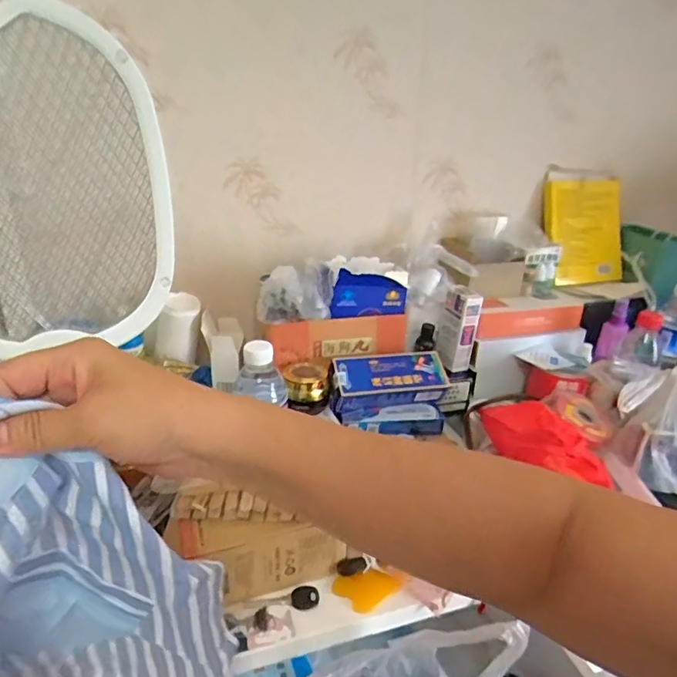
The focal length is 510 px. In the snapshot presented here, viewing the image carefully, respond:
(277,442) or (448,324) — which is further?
(448,324)

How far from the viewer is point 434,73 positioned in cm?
80.1

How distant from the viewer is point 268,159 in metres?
0.759

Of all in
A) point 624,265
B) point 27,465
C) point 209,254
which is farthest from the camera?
point 624,265

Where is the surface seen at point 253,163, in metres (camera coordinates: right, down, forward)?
(-0.120, -0.246, 0.718)

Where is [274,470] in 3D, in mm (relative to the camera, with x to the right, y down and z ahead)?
(-36, 74, 284)

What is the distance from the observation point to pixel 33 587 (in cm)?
30.0

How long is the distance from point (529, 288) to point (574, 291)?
0.096m

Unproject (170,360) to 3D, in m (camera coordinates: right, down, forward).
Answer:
(-0.229, 0.030, 0.698)

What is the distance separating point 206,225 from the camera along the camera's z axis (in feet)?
2.460

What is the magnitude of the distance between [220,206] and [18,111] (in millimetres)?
360

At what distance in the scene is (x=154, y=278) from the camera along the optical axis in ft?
1.542

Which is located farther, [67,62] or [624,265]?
[624,265]

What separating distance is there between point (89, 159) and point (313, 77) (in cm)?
39.5

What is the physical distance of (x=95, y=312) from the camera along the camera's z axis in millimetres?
464

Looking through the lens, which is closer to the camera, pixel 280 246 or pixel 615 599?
pixel 615 599

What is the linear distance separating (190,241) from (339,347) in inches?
10.75

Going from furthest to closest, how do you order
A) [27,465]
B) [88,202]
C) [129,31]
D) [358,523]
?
[129,31]
[88,202]
[358,523]
[27,465]

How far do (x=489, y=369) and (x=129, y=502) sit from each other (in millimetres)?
629

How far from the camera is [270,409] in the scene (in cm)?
29.5

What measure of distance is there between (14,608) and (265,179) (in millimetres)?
583

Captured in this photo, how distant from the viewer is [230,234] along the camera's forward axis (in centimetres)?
75.7

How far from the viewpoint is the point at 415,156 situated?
32.06 inches
